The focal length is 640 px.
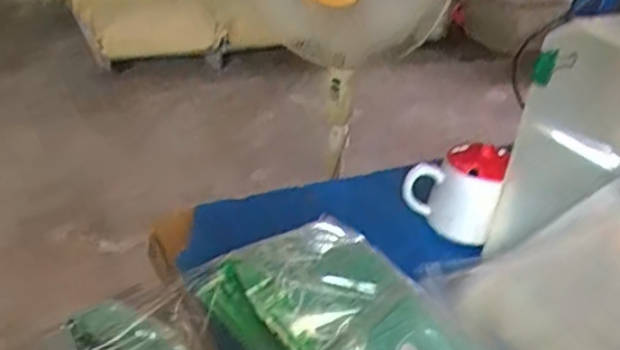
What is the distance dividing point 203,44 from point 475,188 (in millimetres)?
1735

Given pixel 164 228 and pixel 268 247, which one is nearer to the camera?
pixel 268 247

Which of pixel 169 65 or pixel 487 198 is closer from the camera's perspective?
pixel 487 198

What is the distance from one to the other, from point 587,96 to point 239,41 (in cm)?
163.0

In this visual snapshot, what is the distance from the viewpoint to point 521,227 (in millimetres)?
690

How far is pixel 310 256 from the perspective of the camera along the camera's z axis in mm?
585

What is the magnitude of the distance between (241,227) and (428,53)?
185.9 cm

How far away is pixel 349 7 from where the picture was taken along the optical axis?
3.838 ft

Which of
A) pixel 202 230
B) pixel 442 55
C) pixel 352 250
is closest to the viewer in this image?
pixel 352 250

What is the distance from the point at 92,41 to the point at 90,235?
709 mm

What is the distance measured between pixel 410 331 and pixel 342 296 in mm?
64

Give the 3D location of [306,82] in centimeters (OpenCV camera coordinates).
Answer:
(-1.0, -30.5, 209.6)

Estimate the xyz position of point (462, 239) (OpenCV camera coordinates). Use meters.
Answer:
(0.169, 0.071, 0.704)

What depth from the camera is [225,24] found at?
2128 millimetres

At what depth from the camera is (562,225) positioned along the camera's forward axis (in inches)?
28.56

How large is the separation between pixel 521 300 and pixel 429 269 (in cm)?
11.1

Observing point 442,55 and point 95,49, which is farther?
point 442,55

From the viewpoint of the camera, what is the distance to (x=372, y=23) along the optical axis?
1217 mm

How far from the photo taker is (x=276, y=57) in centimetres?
212.5

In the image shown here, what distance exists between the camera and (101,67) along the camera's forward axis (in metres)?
2.145

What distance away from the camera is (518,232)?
0.689m

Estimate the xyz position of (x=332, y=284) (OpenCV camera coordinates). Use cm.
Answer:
(2.0, 9.4, 54.7)

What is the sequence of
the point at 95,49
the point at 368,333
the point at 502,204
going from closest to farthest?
the point at 368,333
the point at 502,204
the point at 95,49
